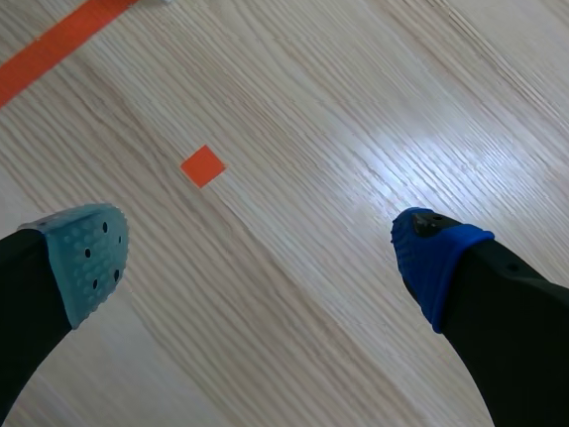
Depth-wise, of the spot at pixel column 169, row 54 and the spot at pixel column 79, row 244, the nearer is the spot at pixel column 79, row 244.
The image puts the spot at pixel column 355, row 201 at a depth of 23.9 cm.
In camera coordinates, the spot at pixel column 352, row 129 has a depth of 24.3 cm.
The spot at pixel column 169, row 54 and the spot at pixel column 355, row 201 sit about 14.7 cm from each other.
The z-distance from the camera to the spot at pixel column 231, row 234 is 23.3 cm.
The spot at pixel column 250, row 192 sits 23.6 cm from the camera.
